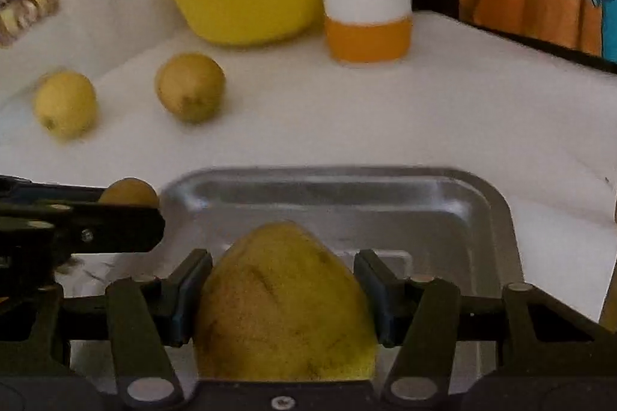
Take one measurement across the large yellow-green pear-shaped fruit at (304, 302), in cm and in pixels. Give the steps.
Actual size ≈ 4.1 cm
Opposite edges: (200, 302), (367, 302)
Size in the image = 367 - 200 = 167 px
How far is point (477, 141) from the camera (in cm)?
29.0
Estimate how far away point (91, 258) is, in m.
0.247
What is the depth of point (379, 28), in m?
0.364
